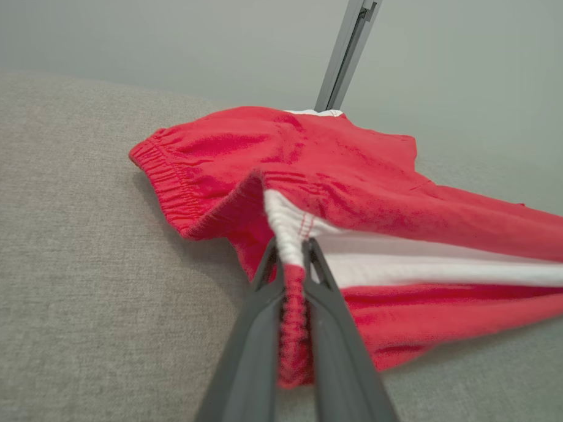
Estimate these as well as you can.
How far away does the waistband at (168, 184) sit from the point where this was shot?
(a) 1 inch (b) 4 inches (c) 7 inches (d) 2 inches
(c) 7 inches
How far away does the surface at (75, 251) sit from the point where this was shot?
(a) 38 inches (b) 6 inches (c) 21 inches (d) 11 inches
(b) 6 inches
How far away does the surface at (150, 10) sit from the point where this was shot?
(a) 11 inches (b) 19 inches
(b) 19 inches
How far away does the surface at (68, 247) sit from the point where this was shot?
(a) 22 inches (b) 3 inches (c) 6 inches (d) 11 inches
(c) 6 inches
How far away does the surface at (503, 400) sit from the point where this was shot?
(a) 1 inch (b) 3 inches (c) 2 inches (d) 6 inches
(d) 6 inches
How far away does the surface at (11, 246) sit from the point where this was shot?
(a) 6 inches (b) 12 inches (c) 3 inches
(a) 6 inches
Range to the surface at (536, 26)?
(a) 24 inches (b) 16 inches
(a) 24 inches
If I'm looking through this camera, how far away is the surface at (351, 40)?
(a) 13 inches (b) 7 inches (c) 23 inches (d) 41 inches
(c) 23 inches
